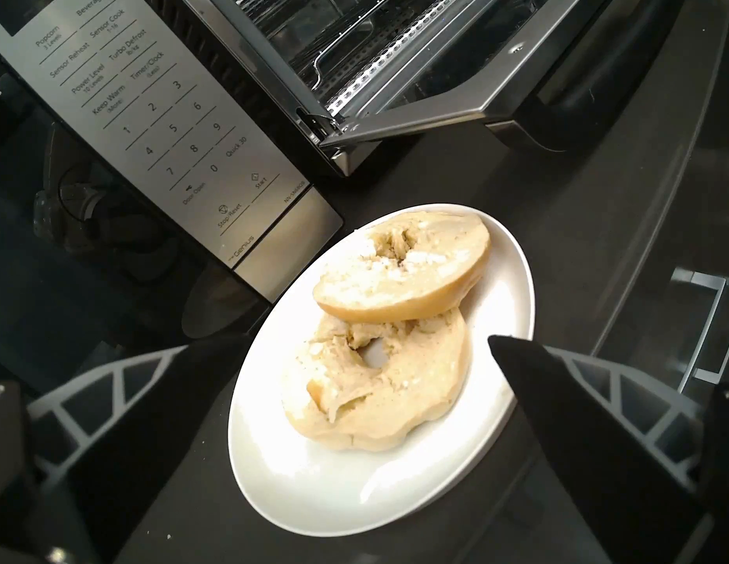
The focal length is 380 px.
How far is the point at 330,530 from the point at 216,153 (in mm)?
218

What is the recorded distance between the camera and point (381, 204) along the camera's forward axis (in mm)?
304

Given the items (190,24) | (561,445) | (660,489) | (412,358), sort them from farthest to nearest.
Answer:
(190,24)
(412,358)
(561,445)
(660,489)

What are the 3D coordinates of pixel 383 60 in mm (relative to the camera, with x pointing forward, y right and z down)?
(372, 21, -232)

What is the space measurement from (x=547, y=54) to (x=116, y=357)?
29.8 cm

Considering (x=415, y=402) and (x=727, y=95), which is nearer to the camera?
(x=415, y=402)

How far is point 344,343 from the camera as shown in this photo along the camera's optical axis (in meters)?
0.201

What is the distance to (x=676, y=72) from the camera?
0.191m

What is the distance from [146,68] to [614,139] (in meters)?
0.278

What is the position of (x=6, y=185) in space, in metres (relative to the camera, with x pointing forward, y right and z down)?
(0.179, -0.203, -0.050)

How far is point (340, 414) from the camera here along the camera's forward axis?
7.00 inches

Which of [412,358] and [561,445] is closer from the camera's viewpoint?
[561,445]

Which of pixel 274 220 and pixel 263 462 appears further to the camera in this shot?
pixel 274 220

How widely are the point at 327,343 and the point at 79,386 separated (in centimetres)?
13.7

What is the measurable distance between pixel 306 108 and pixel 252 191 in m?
0.088

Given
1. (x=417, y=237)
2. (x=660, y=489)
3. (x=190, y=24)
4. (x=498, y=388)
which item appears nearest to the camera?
(x=660, y=489)

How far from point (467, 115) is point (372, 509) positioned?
0.536 ft

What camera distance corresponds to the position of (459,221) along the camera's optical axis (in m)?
0.189

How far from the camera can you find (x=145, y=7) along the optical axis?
19.1cm

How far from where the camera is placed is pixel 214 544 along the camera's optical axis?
0.194 m

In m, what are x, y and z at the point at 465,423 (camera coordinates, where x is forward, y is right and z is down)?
(0.151, 0.040, 0.056)

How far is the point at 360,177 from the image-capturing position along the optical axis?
0.358 meters

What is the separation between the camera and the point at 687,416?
0.061 m
